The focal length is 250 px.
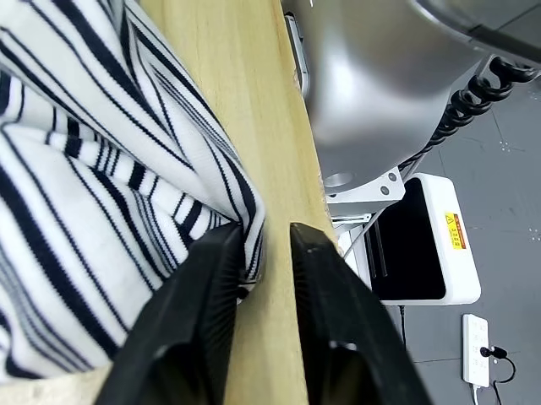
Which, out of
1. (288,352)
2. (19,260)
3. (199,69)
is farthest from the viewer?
(199,69)

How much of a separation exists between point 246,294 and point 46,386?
0.06 m

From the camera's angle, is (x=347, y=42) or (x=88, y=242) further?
(x=347, y=42)

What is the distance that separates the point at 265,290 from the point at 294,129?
0.242 ft

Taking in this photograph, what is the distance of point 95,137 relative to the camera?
0.09m

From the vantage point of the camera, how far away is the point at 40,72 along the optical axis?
78mm

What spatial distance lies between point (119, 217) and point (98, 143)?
0.03 m

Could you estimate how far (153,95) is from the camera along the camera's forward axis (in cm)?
8.8

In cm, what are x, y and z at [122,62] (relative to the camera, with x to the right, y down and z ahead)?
(-5.0, -5.1, 8.4)

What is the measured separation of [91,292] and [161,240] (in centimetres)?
2.4

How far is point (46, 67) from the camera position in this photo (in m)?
0.08

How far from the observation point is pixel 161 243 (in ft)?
0.28

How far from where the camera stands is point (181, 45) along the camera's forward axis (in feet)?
0.38

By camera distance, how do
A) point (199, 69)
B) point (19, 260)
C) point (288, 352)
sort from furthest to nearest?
point (199, 69) > point (288, 352) > point (19, 260)

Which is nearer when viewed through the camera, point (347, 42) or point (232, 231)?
point (232, 231)

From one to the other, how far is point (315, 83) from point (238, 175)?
0.07 meters

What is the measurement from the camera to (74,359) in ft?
0.24

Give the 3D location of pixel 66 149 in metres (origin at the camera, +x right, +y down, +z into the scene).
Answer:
(-0.066, -0.022, 0.082)

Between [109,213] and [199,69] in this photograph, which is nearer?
[109,213]

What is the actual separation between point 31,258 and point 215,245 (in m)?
0.05

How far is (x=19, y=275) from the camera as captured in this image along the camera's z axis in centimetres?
6.9

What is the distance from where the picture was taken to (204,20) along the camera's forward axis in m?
0.12

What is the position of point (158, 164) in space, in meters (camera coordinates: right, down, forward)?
(-0.039, -0.018, 0.088)
